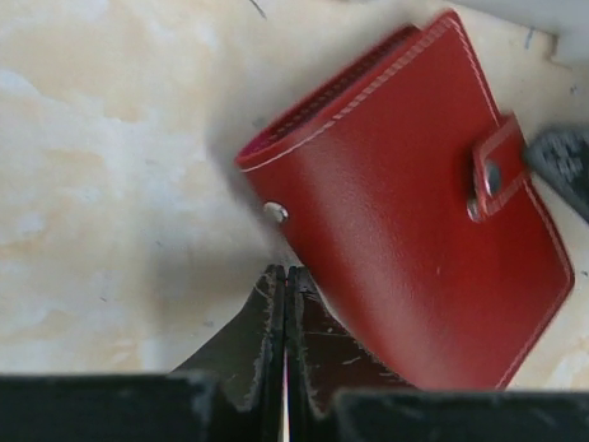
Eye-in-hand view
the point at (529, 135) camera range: 0.19 m.
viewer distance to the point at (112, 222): 0.13 m.
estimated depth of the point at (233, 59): 0.14 m.
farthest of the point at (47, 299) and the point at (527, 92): The point at (527, 92).
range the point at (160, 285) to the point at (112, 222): 0.02 m.
